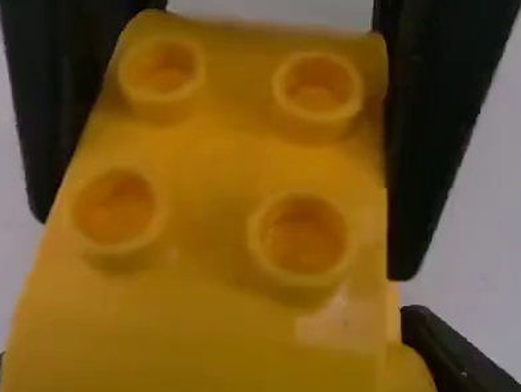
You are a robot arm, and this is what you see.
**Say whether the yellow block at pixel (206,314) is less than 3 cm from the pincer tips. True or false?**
false

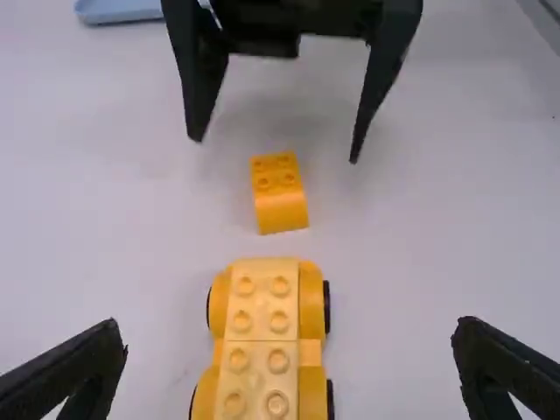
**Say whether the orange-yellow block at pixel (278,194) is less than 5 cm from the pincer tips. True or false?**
false

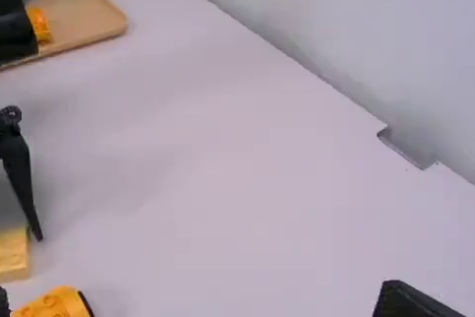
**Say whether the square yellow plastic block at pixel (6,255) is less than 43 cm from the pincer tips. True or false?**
true

